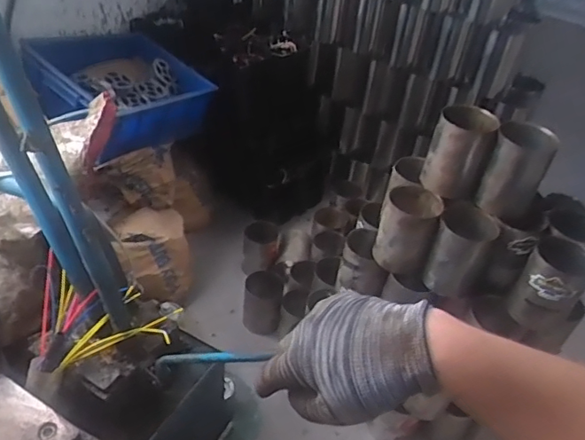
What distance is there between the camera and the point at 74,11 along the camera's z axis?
1.29 metres

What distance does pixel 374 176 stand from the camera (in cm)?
160.3

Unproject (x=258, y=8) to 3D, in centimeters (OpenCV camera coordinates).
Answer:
(-10.6, -65.5, 159.9)

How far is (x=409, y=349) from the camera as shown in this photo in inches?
14.26

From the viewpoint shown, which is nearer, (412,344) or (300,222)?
(412,344)

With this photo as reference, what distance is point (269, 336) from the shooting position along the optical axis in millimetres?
1230

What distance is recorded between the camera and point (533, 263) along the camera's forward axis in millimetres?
798

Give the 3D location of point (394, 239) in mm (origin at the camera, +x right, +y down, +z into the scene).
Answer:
(173, 32, 872)

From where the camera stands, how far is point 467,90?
1393 millimetres

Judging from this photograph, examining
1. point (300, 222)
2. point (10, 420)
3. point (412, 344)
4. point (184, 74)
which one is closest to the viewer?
point (412, 344)

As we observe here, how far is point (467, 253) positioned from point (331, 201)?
79.8cm

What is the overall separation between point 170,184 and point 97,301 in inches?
23.69

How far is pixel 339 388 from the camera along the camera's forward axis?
373mm

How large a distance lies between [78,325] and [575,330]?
831 mm

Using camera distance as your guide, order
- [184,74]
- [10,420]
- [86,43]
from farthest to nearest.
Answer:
[184,74] > [86,43] > [10,420]

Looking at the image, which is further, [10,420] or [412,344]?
[10,420]

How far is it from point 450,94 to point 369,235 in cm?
65.9

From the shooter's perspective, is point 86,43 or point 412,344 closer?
point 412,344

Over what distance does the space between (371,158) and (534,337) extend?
785 millimetres

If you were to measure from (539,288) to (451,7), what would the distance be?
83.7 centimetres

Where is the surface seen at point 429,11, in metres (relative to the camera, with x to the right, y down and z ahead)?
(0.359, -0.547, 1.353)

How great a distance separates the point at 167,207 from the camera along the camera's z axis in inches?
49.28

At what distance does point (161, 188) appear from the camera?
126.6 cm
